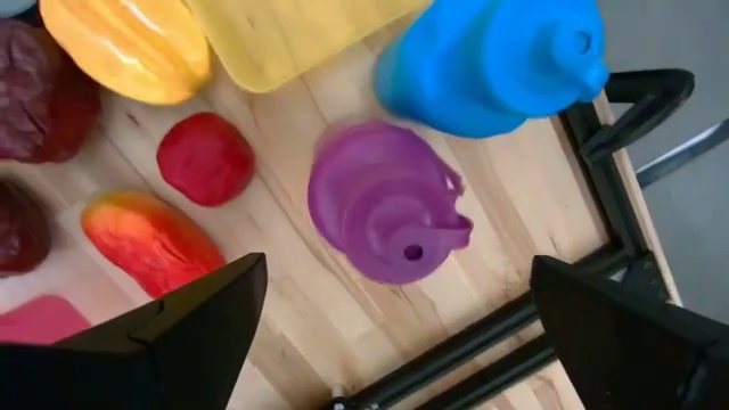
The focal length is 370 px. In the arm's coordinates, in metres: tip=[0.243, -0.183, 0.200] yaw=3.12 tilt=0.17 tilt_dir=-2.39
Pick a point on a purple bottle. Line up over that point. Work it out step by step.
Purple bottle: pixel (387, 216)
Going straight down, the gripper lands at: (370, 216)
Gap right in the image ≈ 0.008 m
Gap up in the image ≈ 0.000 m
Image right, in the arm's axes = (cos(yaw), sin(yaw)) = (cos(3.12), sin(3.12)) = (-1.000, 0.022)
Image up, in the arm's axes = (-sin(yaw), cos(yaw)) = (-0.022, -1.000)
Move = gap right × image right + gap up × image up = 0.008 × (-1.000, 0.022) + 0.000 × (-0.022, -1.000) = (-0.008, 0.000) m
Goal = tip + move = (0.243, -0.183) + (-0.008, 0.000) = (0.235, -0.183) m
Distance to move = √((-0.008)² + 0.000²) = 0.008 m
Lined up already (within 0.02 m)? 0.008 < 0.02, so yes
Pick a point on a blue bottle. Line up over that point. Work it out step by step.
Blue bottle: pixel (490, 62)
Going straight down, the gripper lands at: (370, 216)
Gap right in the image ≈ 0.037 m
Gap up in the image ≈ 0.063 m
Image right, in the arm's axes = (cos(yaw), sin(yaw)) = (cos(3.12), sin(3.12)) = (-1.000, 0.022)
Image up, in the arm's axes = (-sin(yaw), cos(yaw)) = (-0.022, -1.000)
Move = gap right × image right + gap up × image up = 0.037 × (-1.000, 0.022) + 0.063 × (-0.022, -1.000) = (-0.038, -0.062) m
Goal = tip + move = (0.243, -0.183) + (-0.038, -0.062) = (0.205, -0.245) m
Distance to move = √((-0.038)² + (-0.062)²) = 0.073 m
Lined up already (within 0.02 m)? 0.073 ≥ 0.02, so no
